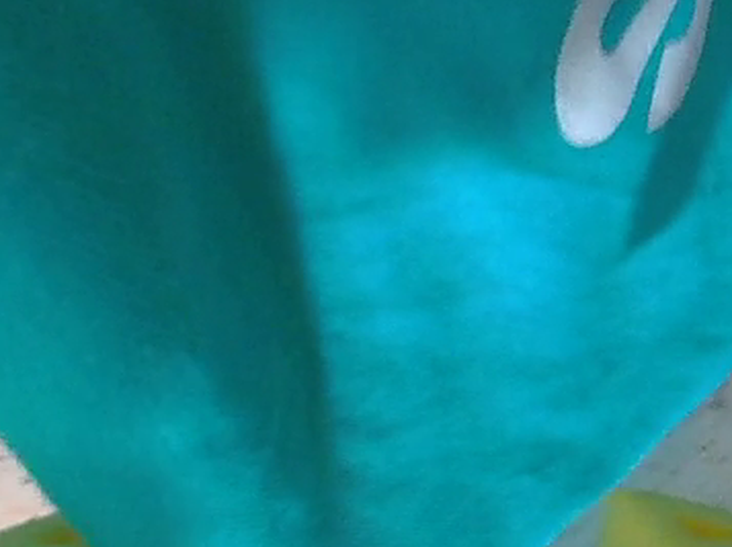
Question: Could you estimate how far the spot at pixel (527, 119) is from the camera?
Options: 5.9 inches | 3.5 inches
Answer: 5.9 inches

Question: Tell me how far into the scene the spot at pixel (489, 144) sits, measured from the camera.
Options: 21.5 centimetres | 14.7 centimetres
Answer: 14.7 centimetres

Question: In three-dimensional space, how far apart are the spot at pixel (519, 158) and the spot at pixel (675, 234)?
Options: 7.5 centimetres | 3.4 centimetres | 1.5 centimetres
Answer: 3.4 centimetres

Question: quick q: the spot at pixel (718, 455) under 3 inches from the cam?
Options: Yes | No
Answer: No

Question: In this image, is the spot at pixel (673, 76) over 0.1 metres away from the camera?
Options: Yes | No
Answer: Yes

